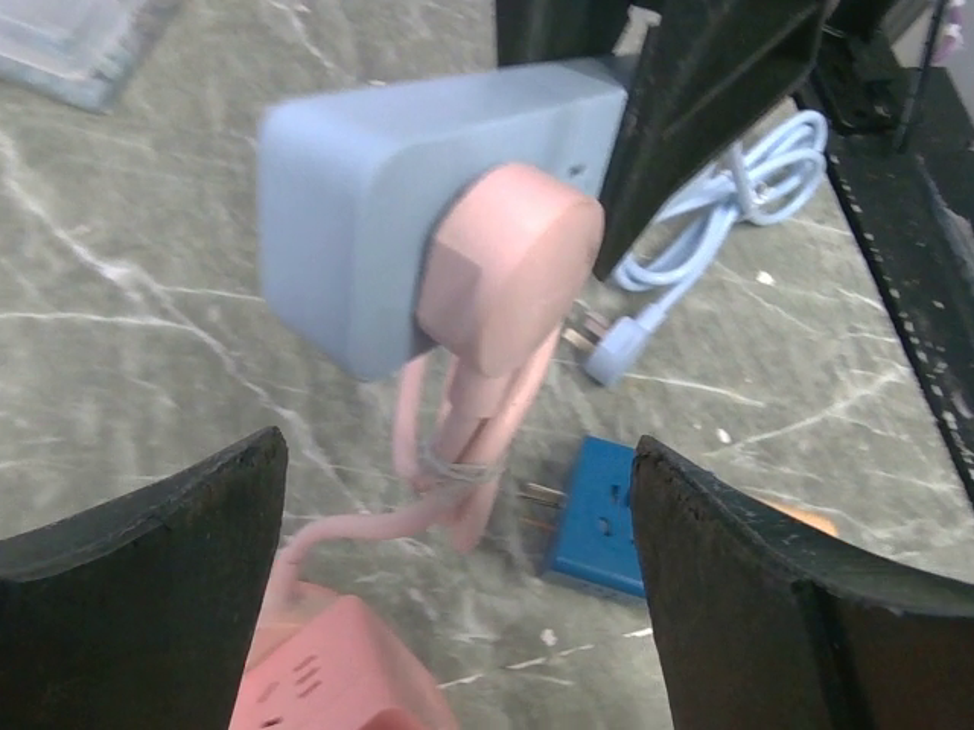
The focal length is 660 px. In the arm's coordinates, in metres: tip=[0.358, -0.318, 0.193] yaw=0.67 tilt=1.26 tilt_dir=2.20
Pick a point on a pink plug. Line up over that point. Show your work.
Pink plug: pixel (512, 266)
Where the gripper would land: (458, 446)
Gap right in the picture ≈ 0.004 m
Gap up in the picture ≈ 0.013 m
Picture right, in the arm's axes = (cos(yaw), sin(yaw)) = (cos(0.67), sin(0.67)) = (0.784, 0.621)
Picture up, in the arm's axes = (-sin(yaw), cos(yaw)) = (-0.621, 0.784)
Move = gap right * picture right + gap up * picture up = 0.004 * (0.784, 0.621) + 0.013 * (-0.621, 0.784) = (-0.005, 0.013) m
Goal = tip + move = (0.358, -0.318) + (-0.005, 0.013) = (0.353, -0.305) m
Length of the move = sqrt((-0.005)^2 + 0.013^2) = 0.014 m
Already lined up (within 0.02 m)? 0.014 < 0.02, so yes
